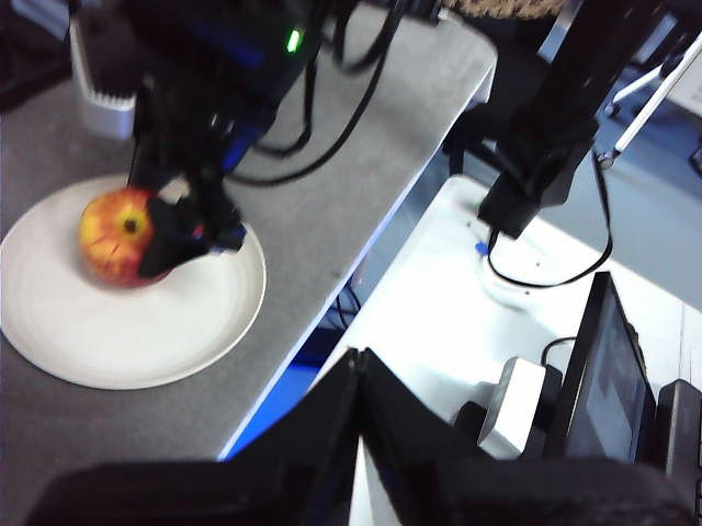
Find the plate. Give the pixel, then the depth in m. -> (133, 341), 0.38m
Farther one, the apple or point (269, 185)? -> Looks like point (269, 185).
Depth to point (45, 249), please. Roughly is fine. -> Roughly 0.40m from the viewpoint.
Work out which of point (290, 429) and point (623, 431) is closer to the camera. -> Pretty sure it's point (290, 429).
